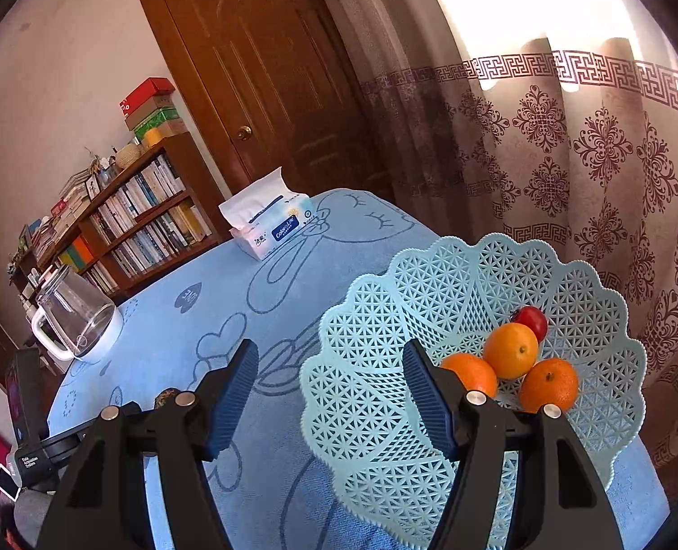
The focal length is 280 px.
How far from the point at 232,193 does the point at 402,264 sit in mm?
1327

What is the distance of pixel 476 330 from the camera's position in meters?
0.203

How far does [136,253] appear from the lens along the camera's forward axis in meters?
1.264

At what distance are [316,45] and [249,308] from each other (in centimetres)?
123.9

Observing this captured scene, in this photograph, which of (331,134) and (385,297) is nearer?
(385,297)

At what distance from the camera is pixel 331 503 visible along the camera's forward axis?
0.440 feet

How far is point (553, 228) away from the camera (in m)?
0.525

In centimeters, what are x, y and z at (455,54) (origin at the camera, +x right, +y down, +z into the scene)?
(34.5, -63.3, 55.1)

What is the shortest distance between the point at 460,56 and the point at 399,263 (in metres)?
0.640

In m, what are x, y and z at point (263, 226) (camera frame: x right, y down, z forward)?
(-0.114, -0.075, 0.407)

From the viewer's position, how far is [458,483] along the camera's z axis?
4.6cm

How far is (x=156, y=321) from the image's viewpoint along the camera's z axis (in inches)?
15.59

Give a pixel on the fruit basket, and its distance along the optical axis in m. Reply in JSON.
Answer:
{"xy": [375, 303], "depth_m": 0.211}

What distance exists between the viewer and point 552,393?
112 mm

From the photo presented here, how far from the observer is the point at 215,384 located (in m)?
0.083

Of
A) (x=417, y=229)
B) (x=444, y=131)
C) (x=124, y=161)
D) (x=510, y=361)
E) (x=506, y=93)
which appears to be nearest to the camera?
(x=510, y=361)

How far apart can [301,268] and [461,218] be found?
0.800 metres

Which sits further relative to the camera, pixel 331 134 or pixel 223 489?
pixel 331 134

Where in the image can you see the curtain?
(579, 159)
